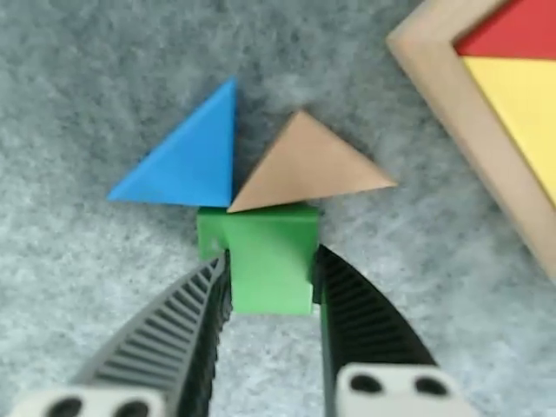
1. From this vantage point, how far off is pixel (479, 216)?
4.6 in
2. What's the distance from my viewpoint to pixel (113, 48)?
3.6 in
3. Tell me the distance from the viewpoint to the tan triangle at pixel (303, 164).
3.8 in
